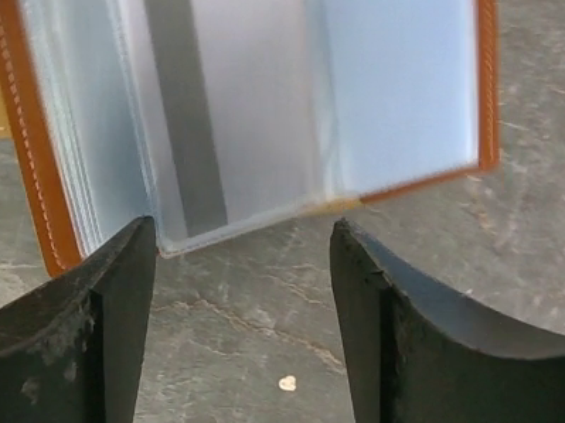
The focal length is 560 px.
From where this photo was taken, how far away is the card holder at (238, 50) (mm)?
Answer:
The depth is 154 mm.
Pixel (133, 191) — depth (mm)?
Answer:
156 mm, roughly.
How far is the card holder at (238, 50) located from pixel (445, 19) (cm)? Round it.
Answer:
Best guess: 7 cm.
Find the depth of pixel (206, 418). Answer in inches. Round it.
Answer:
It's about 8 in away.
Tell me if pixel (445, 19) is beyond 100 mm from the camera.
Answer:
Yes.
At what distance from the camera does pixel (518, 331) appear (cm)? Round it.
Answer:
Approximately 8 cm.
